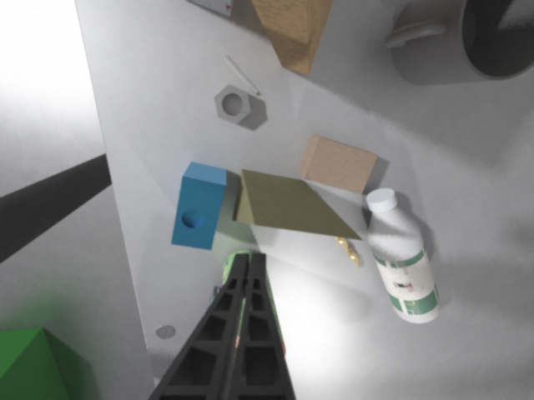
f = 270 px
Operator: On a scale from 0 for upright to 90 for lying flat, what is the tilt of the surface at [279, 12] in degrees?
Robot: 0
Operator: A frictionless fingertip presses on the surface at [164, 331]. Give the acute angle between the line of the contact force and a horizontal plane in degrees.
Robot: 90
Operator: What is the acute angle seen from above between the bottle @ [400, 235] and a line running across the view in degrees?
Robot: 64
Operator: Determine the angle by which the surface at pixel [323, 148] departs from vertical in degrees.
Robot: 90
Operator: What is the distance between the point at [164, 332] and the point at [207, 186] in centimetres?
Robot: 24.1
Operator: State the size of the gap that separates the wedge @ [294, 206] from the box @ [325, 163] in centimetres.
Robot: 0.6
